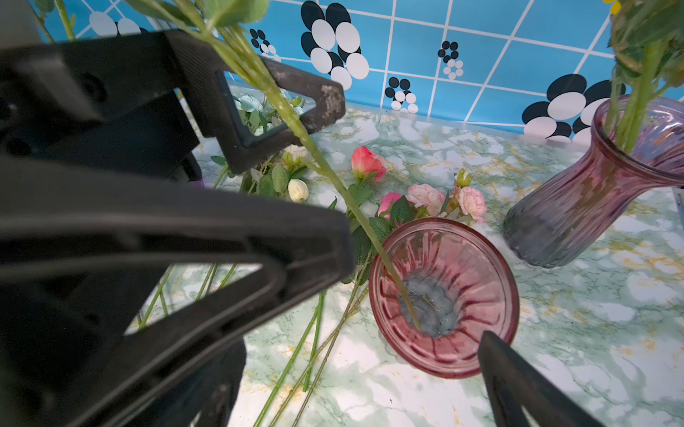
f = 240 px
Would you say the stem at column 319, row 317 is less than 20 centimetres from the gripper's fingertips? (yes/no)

no

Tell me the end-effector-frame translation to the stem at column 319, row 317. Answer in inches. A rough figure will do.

2 to the left / 8 down / 7 forward

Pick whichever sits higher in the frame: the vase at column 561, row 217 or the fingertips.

the vase at column 561, row 217

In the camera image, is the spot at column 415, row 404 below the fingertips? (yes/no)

yes

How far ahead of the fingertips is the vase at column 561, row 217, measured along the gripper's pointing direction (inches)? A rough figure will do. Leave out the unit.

8

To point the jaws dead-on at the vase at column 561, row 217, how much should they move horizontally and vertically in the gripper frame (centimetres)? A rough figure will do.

25 to the right / 5 down

